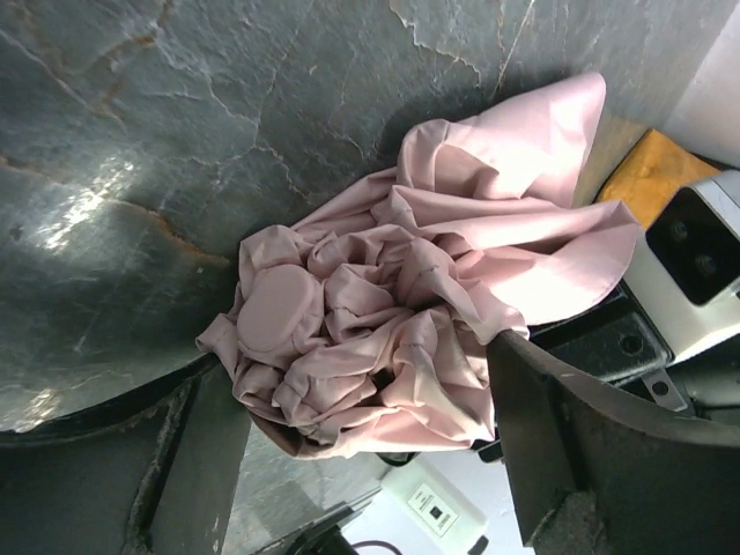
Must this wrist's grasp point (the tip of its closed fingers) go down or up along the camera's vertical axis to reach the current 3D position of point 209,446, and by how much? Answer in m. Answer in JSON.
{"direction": "down", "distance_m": 0.020}

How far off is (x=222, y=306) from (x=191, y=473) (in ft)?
0.153

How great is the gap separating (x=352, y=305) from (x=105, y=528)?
0.067 meters

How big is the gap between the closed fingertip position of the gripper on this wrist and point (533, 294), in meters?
0.062

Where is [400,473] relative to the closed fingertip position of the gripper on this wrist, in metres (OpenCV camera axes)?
(0.040, 0.291, 0.570)

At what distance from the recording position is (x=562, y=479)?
0.283ft

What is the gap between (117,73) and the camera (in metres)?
0.070

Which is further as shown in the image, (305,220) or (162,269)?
(305,220)

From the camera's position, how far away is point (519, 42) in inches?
6.36

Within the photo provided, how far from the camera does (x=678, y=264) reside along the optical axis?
0.195 m

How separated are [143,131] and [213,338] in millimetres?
54

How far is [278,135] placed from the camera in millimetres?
103

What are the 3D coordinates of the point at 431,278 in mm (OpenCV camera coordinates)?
(14, 0, 117)

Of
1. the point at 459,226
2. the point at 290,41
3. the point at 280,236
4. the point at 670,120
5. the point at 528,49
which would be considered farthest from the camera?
the point at 670,120

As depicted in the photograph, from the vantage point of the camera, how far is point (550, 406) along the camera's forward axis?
91mm

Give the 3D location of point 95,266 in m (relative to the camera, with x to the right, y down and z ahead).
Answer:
(-0.055, -0.002, 0.088)

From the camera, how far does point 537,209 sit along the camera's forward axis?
0.535 feet

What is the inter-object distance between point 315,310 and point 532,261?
0.275ft

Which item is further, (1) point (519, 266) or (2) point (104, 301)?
(1) point (519, 266)

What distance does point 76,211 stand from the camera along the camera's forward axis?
0.078 metres

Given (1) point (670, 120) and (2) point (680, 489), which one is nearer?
(2) point (680, 489)

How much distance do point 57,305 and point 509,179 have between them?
130 millimetres

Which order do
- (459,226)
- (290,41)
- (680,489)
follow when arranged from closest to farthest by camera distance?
(680,489) → (290,41) → (459,226)

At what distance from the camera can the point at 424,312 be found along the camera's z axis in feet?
0.391

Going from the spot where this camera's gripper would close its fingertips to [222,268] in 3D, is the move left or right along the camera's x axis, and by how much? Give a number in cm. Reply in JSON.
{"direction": "left", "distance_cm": 3.8}

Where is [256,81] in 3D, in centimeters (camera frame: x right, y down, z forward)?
(-2.4, -3.9, 9.0)

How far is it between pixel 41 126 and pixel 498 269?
12.6cm
